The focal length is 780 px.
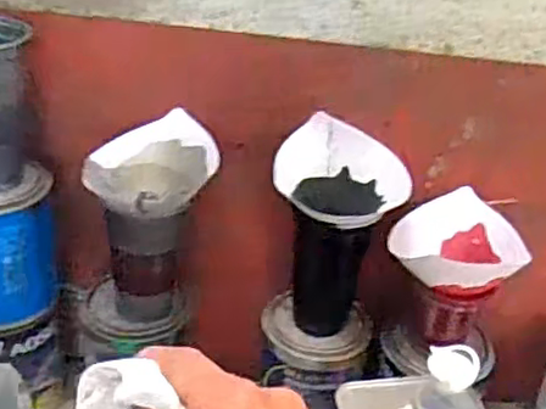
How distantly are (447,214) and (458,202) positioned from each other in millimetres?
15

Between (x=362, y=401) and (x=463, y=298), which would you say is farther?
(x=463, y=298)

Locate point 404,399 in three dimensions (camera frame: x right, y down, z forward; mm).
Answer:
(103, 154, 610)

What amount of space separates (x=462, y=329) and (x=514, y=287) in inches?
4.80

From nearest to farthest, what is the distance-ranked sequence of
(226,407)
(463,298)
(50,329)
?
(226,407) < (463,298) < (50,329)

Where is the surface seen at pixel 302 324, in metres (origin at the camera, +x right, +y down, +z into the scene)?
(0.028, 0.114, 0.737)

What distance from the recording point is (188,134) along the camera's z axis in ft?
2.297

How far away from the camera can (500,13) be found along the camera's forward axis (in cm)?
63.4

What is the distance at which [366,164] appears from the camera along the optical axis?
70.1cm

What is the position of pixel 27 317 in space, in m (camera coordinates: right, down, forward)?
(-0.230, 0.105, 0.738)

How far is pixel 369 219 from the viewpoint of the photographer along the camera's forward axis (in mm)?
674

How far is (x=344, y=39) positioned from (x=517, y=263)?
24.4 centimetres

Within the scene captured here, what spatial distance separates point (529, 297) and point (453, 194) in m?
0.154

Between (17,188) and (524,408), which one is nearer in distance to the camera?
(17,188)

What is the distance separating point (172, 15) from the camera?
26.35 inches

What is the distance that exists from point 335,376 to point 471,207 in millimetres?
203

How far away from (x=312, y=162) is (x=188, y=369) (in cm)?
38.2

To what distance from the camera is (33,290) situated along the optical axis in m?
0.728

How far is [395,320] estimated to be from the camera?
0.732 meters

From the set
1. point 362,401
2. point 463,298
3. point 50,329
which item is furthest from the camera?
point 50,329

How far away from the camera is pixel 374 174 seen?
702 mm

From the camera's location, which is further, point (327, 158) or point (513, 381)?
point (513, 381)

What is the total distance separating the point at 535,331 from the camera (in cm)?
79.7
